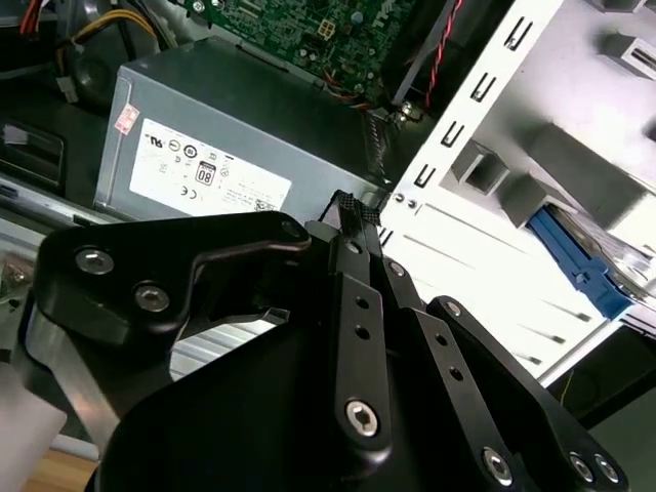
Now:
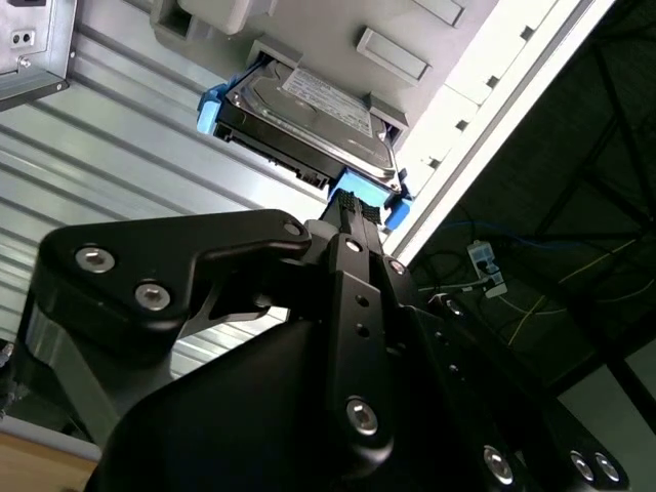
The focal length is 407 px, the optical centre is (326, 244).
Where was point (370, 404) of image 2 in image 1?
on the gripper
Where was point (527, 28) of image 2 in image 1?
out of view
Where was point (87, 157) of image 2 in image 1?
hidden
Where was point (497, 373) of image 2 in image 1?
on the gripper
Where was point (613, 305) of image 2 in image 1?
out of view
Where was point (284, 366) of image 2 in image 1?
on the gripper
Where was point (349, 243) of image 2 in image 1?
moved
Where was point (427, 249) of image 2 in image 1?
hidden
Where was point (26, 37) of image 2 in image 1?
hidden
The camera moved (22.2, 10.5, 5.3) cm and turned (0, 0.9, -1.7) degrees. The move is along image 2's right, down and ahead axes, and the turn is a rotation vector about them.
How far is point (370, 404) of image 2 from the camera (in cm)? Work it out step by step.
Match in image 1: it moves with the camera, so can't triangulate
Estimated depth ≈ 6.7 cm
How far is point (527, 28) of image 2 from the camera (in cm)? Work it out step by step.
Match in image 1: out of view, so can't triangulate
Estimated depth ≈ 30.3 cm
